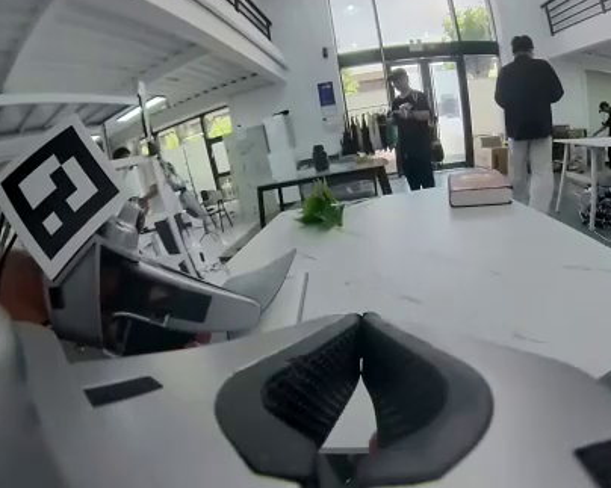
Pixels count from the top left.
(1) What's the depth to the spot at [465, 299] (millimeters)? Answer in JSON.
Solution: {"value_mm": 239}
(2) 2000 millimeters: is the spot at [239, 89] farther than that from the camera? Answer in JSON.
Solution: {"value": true}
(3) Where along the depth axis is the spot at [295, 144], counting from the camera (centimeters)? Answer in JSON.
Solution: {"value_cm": 436.8}
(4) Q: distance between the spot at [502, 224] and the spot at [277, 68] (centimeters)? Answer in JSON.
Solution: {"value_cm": 450.6}
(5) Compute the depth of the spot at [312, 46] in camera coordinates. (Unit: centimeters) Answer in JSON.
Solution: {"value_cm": 347.8}
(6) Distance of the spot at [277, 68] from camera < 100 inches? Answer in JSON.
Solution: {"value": false}
